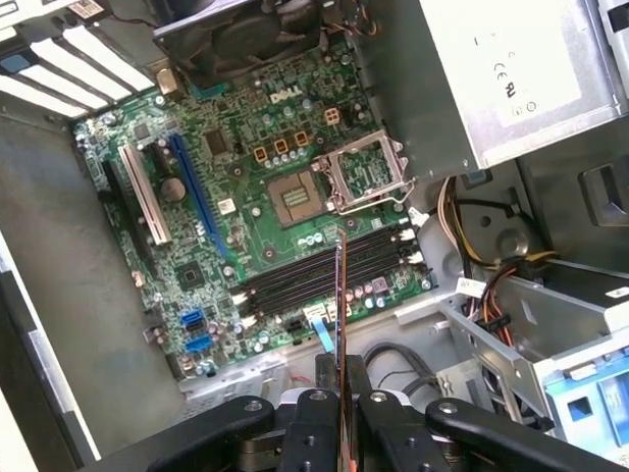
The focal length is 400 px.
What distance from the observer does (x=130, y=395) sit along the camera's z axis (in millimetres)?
291

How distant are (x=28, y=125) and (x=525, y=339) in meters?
0.41

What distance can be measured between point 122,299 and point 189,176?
0.11 metres

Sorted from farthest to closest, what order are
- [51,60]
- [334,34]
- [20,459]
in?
1. [334,34]
2. [51,60]
3. [20,459]

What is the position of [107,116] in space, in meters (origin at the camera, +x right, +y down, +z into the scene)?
(-0.176, -0.101, 0.340)

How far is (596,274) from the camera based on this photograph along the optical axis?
0.26m

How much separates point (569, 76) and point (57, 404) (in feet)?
1.01

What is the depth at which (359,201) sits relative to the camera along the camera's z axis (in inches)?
13.13

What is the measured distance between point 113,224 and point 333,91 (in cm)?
22.1

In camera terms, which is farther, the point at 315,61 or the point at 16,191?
the point at 315,61

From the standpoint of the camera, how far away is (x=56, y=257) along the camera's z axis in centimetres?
26.9

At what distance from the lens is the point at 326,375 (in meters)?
0.15

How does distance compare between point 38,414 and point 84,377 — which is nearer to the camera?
point 38,414

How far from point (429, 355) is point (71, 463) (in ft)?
0.94

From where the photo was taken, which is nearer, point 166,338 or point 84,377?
point 84,377

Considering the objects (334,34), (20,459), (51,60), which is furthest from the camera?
(334,34)

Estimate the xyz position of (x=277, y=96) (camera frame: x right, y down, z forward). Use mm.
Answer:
(-31, -117, 340)

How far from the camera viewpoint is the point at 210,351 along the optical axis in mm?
354

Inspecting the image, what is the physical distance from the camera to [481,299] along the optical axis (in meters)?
0.32

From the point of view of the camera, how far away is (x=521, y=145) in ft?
0.67

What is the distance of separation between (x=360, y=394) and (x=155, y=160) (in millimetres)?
288

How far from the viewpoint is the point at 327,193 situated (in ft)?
1.13

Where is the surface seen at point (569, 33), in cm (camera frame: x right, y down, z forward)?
(12.7, -10.1, 20.2)
